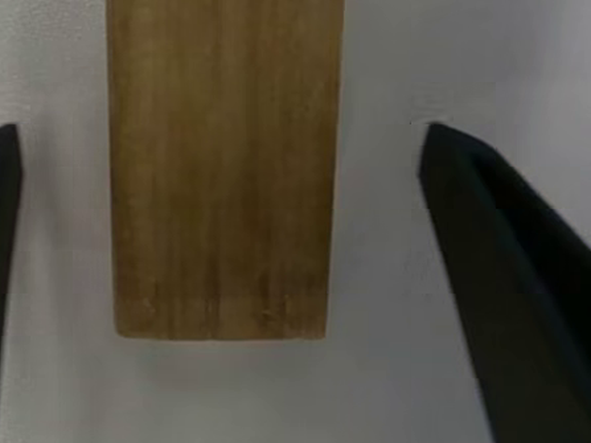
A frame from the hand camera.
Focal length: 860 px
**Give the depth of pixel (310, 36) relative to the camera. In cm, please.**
10.8 cm.

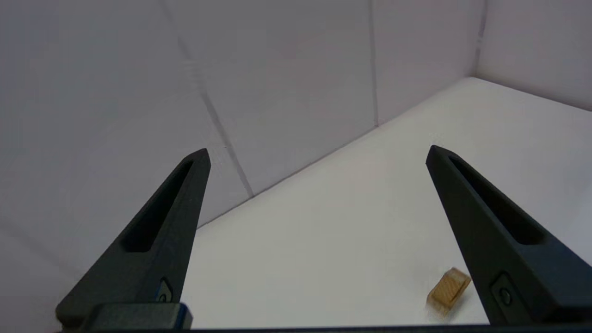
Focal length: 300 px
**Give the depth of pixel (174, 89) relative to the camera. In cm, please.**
53.1 cm.

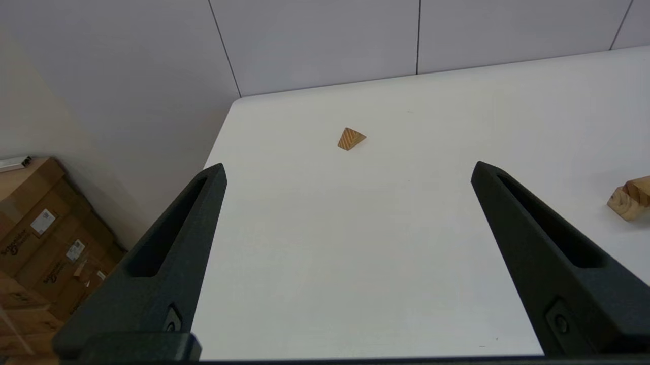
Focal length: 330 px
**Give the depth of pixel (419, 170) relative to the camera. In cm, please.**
48.4 cm.

